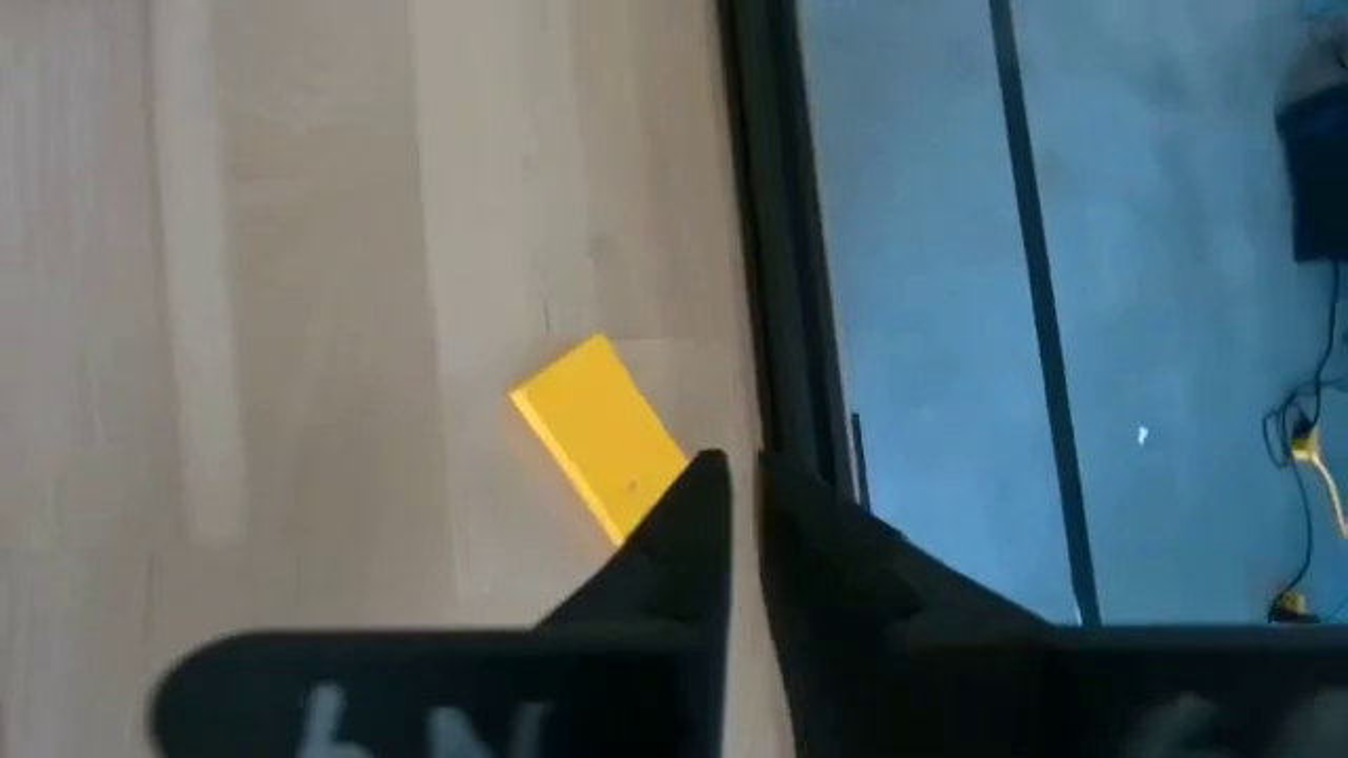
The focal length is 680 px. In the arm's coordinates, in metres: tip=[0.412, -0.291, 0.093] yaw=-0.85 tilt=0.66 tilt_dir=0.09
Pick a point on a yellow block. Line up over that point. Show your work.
Yellow block: pixel (586, 411)
Going straight down, the gripper lands at: (585, 490)
Offset right in the image: about -0.001 m
Offset up in the image: about 0.022 m
Image right, in the arm's axes = (cos(yaw), sin(yaw)) = (cos(-0.85), sin(-0.85)) = (0.660, -0.751)
Image up, in the arm's axes = (-sin(yaw), cos(yaw)) = (0.751, 0.660)
Move = offset right * image right + offset up * image up = -0.001 * (0.660, -0.751) + 0.022 * (0.751, 0.660) = (0.016, 0.015) m
Goal = tip + move = (0.412, -0.291) + (0.016, 0.015) = (0.428, -0.276) m
Distance to move = sqrt(0.016^2 + 0.015^2) = 0.022 m
Lined up to begin with (within 0.02 m)? 0.022 >= 0.02, so no
